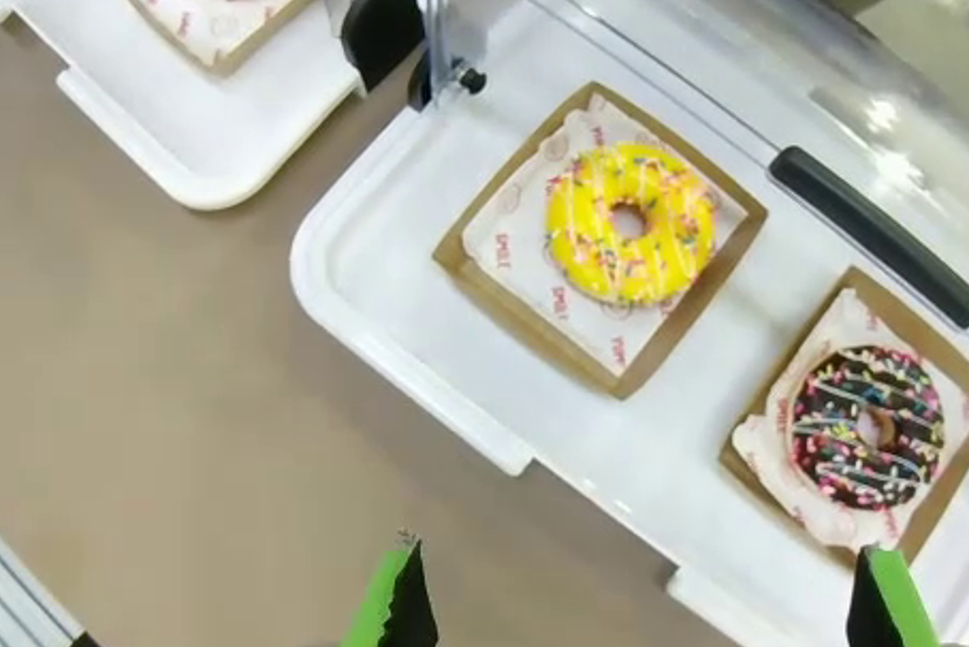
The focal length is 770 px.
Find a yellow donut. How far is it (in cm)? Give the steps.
Pixel: (611, 265)
Endpoints: (547, 223), (713, 223)
Size in pixels = 713 - 547 = 166 px
Physical size ≈ 9.2 cm
Distance from the camera = focal length · physical size / size in pixels = 770 · 9.2 / 166 = 42.7 cm
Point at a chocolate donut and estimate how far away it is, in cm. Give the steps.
Pixel: (878, 391)
Endpoints: (848, 507), (887, 349)
Size in pixels = √((887 - 848)² + (507 - 349)²) = 163 px
Physical size ≈ 9.1 cm
Distance from the camera = focal length · physical size / size in pixels = 770 · 9.1 / 163 = 43.0 cm
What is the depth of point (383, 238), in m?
0.42
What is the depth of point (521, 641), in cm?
40.9
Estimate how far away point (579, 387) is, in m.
0.43
